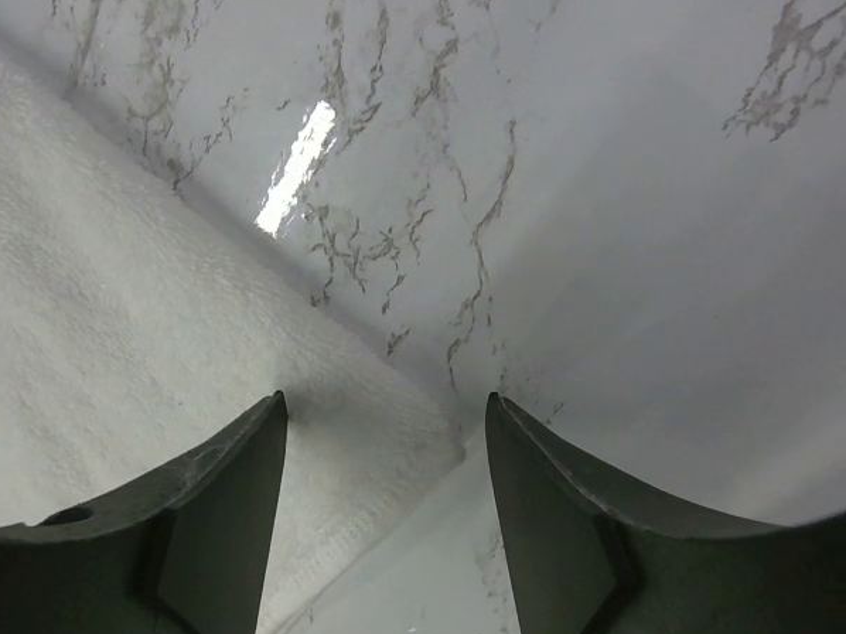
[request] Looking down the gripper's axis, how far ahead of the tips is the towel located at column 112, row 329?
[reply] 35 mm
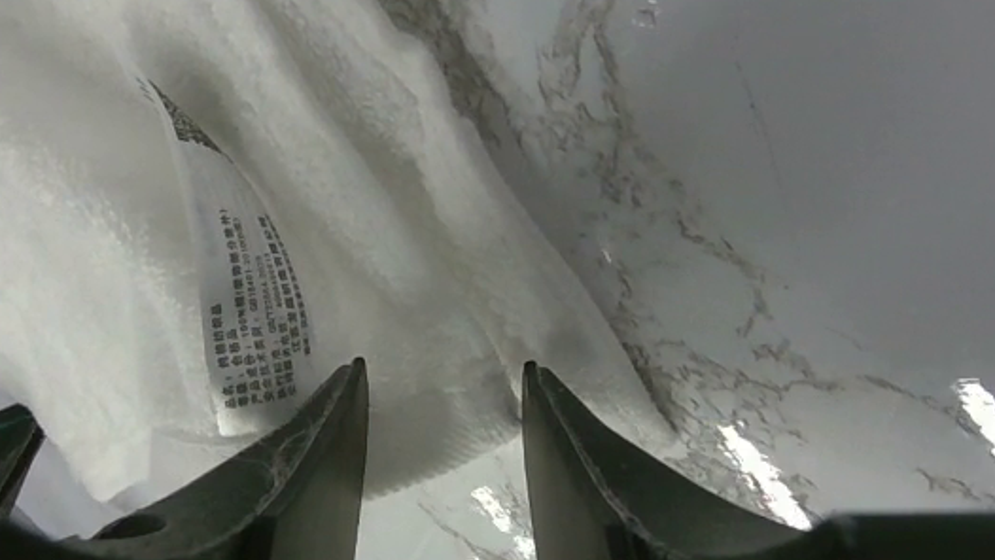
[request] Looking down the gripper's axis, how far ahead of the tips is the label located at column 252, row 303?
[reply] 12 mm
